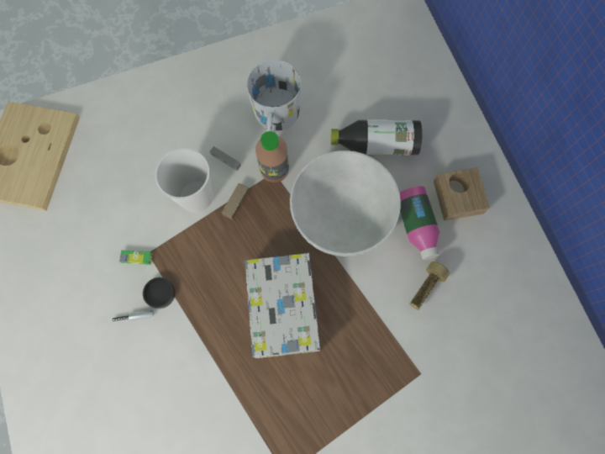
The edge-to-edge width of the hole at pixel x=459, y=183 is 37 millimetres.
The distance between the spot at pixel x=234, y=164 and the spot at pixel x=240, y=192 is 60 millimetres.
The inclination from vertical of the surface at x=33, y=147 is 90°.
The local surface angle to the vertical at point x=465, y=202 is 90°.
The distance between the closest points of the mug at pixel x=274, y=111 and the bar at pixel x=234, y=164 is 66 millimetres.
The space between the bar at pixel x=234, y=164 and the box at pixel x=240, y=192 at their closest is 31 millimetres.
